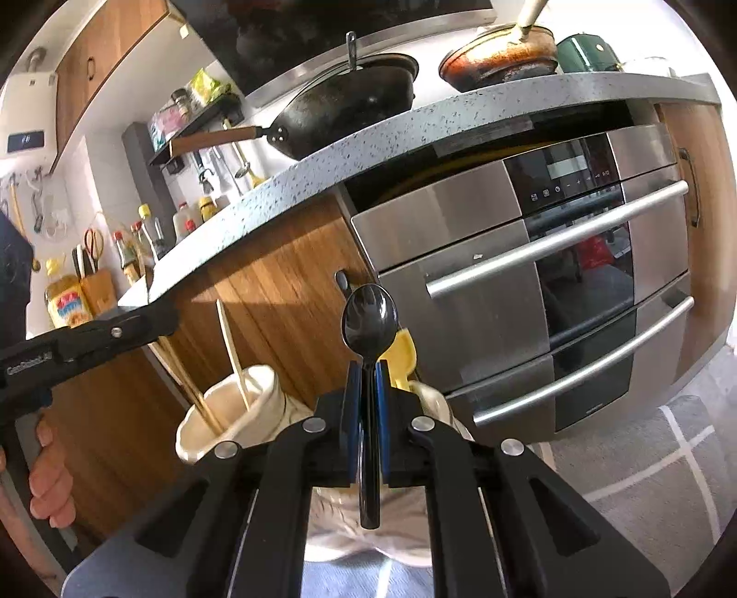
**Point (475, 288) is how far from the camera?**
~34.1 centimetres

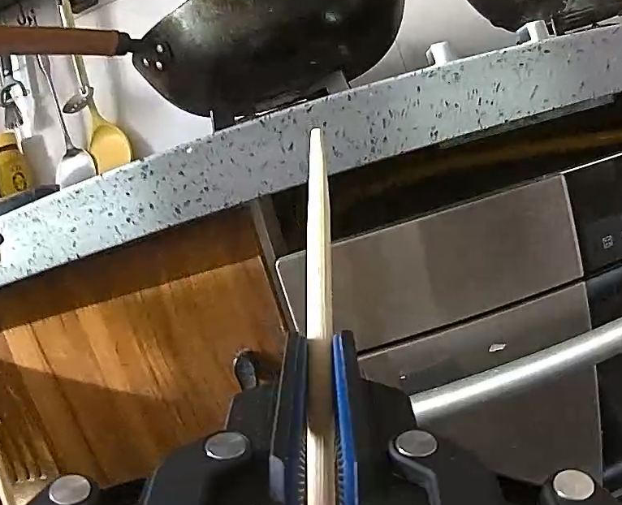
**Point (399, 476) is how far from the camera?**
~7.7 centimetres

